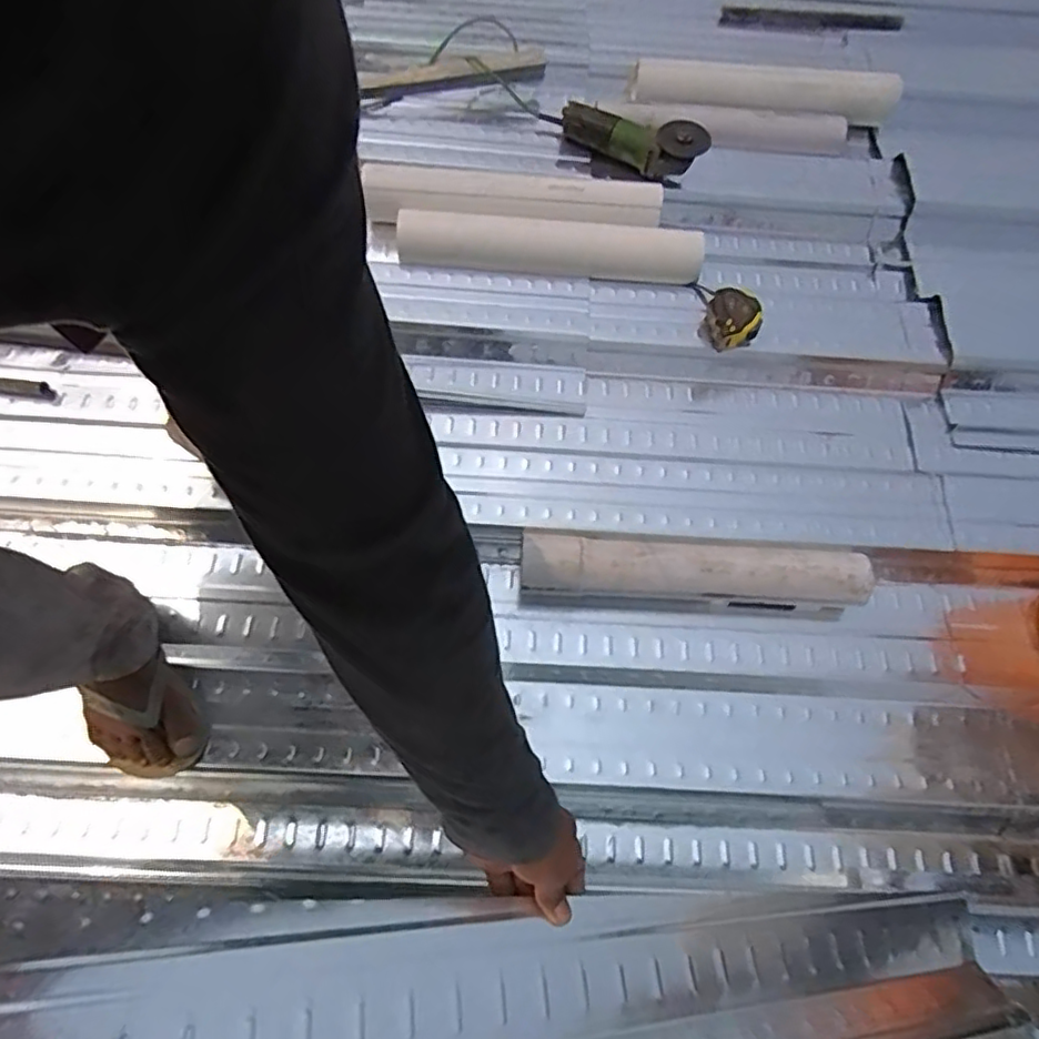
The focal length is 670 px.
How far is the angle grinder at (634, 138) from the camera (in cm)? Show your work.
Edge pixels: (560, 123), (710, 148)
Physical span across the line of sight ≈ 27.2 cm
Span in pixels = √((710 − 560)² + (148 − 123)²) = 152 px
Depth = focal length × physical span / span in pixels = 670 × 27.2 / 152 = 119.9 cm
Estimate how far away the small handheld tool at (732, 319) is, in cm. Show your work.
Edge pixels: (731, 286), (731, 350)
Physical span across the line of sight ≈ 10.2 cm
Span in pixels = 350 − 286 = 64 px
Depth = focal length × physical span / span in pixels = 670 × 10.2 / 64 = 106.8 cm
